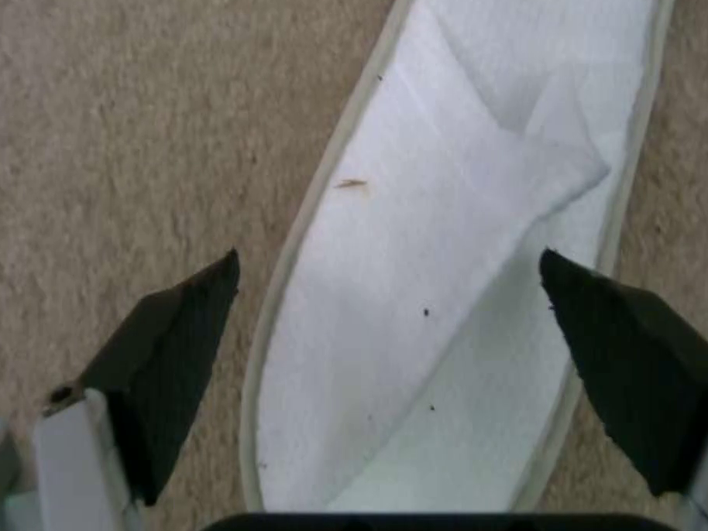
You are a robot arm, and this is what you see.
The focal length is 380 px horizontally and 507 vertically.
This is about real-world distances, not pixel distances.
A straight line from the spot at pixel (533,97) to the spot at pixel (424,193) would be 0.047 metres long.
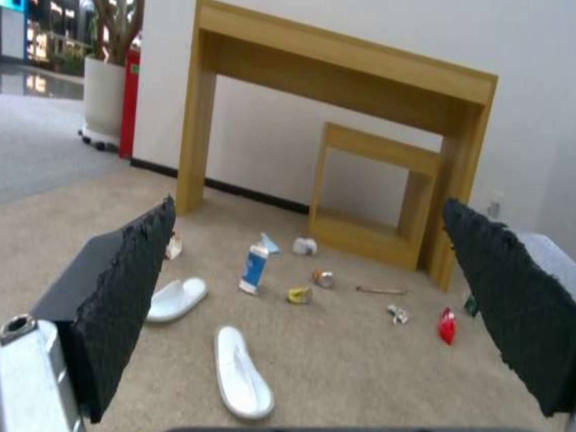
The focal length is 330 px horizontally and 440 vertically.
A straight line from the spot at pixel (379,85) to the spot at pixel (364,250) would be 0.651 metres long.
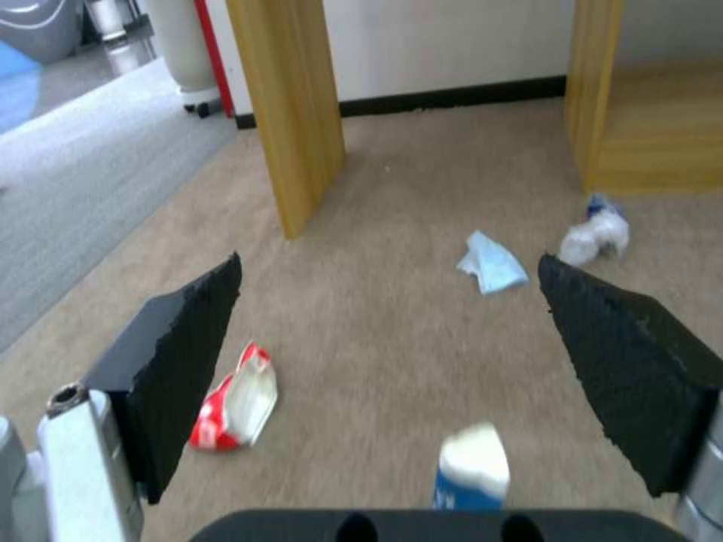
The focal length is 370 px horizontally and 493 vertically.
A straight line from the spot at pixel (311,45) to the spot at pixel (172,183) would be 0.688 metres long.
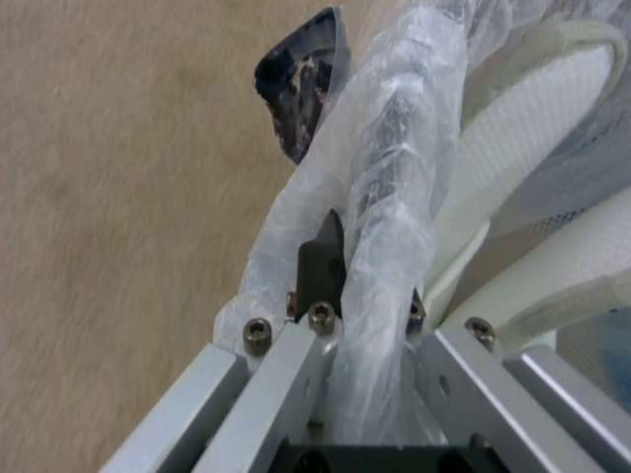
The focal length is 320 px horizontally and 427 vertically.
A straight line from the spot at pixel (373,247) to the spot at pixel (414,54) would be 0.059 metres long.
